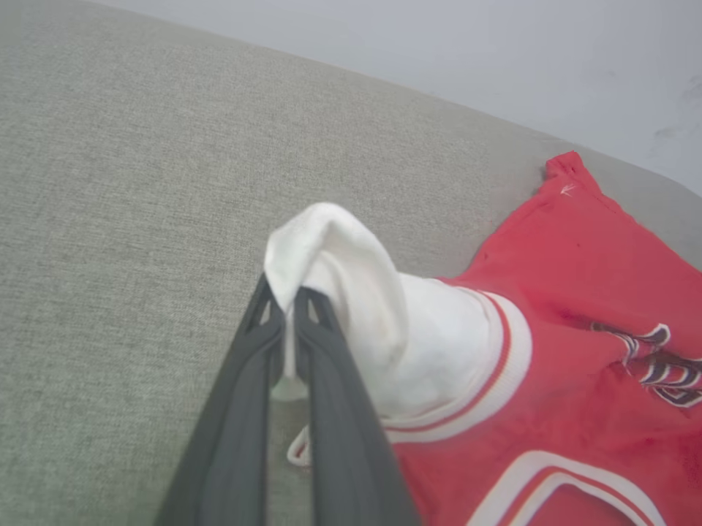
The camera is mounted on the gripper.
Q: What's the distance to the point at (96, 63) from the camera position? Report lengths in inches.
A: 9.2 inches
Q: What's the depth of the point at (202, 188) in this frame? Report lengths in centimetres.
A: 19.5 centimetres
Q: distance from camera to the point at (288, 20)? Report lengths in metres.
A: 0.495 metres
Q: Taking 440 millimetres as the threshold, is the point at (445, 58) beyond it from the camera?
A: yes
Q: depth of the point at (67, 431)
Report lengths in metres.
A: 0.117 metres
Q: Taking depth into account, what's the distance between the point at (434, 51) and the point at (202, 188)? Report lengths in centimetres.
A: 51.0 centimetres
